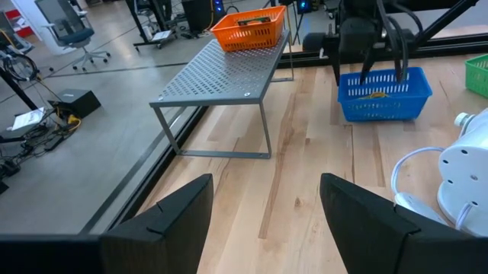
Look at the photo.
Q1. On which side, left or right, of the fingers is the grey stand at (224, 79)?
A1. Left

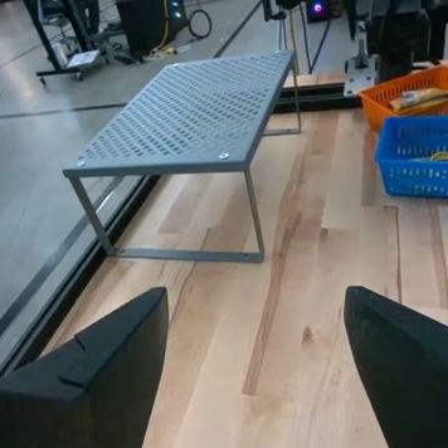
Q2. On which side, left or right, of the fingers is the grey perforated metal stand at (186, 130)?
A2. Left

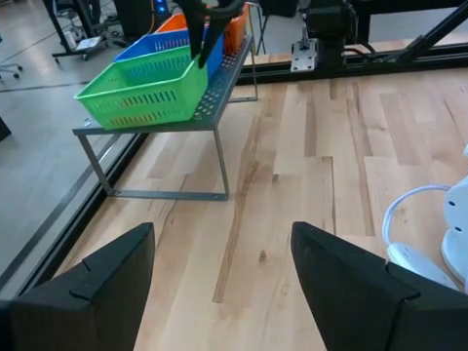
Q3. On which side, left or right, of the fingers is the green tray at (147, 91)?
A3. Left

